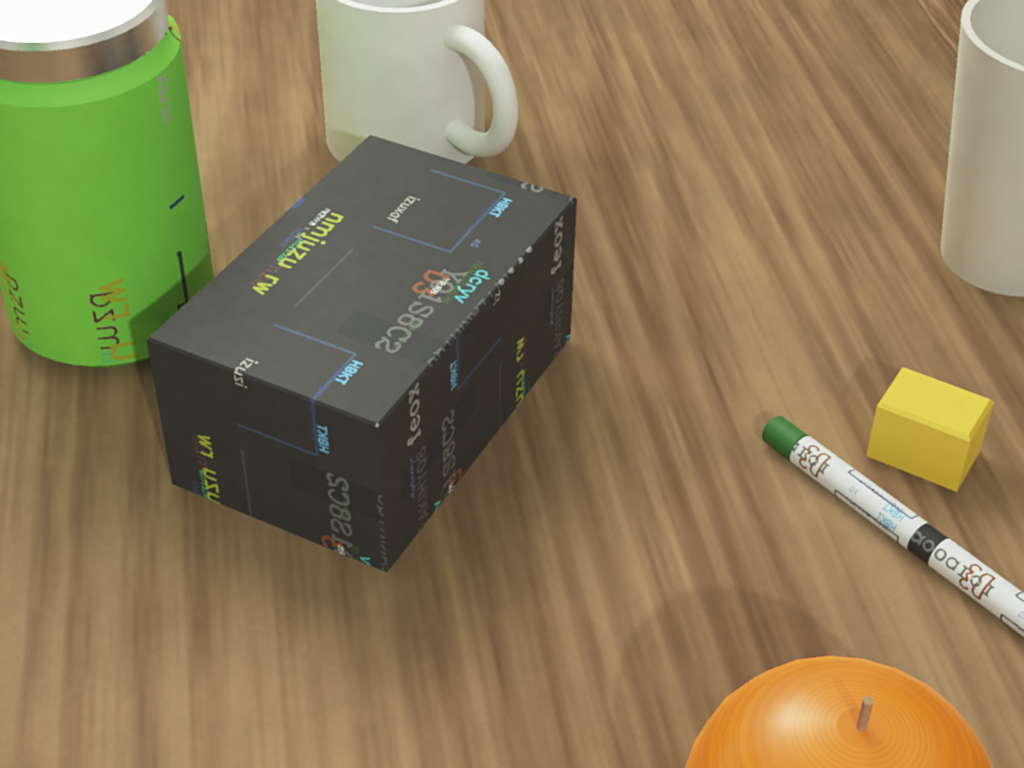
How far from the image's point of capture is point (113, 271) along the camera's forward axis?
550mm

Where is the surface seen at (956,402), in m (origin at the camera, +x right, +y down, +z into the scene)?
(0.147, 0.006, 0.537)

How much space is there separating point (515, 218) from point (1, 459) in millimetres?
191

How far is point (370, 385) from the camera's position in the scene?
48.2 cm

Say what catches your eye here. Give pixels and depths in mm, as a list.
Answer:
- box (366, 347): 495 mm
- mug (413, 77): 643 mm

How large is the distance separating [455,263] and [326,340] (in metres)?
0.055

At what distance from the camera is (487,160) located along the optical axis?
687mm

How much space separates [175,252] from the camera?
1.847 ft

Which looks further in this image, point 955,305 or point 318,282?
point 955,305

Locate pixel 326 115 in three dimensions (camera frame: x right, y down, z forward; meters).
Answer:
(-0.078, -0.112, 0.681)

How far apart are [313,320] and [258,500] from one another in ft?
0.205

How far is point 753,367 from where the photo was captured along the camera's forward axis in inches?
23.15

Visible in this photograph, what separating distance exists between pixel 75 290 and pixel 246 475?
96mm

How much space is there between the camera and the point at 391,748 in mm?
462

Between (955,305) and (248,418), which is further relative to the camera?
(955,305)

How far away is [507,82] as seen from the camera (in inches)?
24.60

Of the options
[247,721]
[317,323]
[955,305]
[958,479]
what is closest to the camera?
[247,721]

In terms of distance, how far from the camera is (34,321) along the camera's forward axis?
0.568 meters
